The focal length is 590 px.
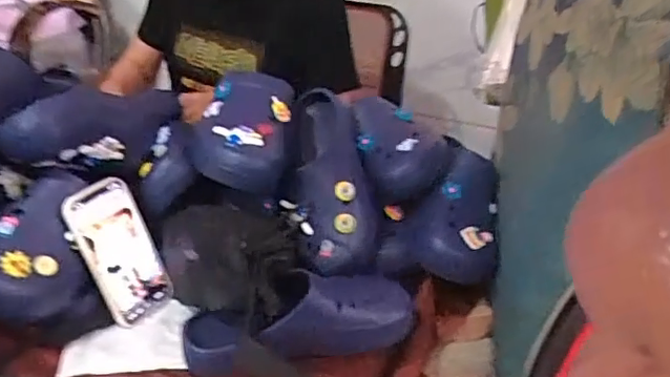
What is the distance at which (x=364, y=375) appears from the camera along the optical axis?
670 mm

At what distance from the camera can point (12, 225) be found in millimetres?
626

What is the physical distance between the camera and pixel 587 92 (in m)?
0.598

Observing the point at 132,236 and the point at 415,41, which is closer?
the point at 132,236

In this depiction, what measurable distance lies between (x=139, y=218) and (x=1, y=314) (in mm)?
184

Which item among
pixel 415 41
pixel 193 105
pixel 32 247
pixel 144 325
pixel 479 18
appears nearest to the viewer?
pixel 32 247

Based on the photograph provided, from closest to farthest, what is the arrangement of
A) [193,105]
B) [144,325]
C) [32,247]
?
1. [32,247]
2. [144,325]
3. [193,105]

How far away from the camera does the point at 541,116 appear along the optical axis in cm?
70.5

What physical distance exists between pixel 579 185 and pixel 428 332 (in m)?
0.285

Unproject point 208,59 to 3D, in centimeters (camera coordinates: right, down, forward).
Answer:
(-25.0, -25.5, 116.6)

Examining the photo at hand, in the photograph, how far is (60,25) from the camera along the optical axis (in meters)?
1.890

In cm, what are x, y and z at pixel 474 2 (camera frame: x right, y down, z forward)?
(38.4, -51.3, 163.3)

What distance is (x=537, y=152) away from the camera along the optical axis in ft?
2.291

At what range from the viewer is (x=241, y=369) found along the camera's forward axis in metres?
0.627

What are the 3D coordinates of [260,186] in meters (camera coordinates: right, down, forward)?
(-0.090, -0.003, 0.720)

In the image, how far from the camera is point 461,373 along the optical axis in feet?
2.688

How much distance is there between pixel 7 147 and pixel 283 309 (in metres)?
0.353

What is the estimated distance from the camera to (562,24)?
0.674m

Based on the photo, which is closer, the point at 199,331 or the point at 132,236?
the point at 199,331

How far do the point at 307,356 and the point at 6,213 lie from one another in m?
0.360

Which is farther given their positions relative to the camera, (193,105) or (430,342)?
(193,105)

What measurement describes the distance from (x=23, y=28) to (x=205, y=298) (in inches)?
60.78

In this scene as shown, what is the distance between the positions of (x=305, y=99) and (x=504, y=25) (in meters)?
0.487
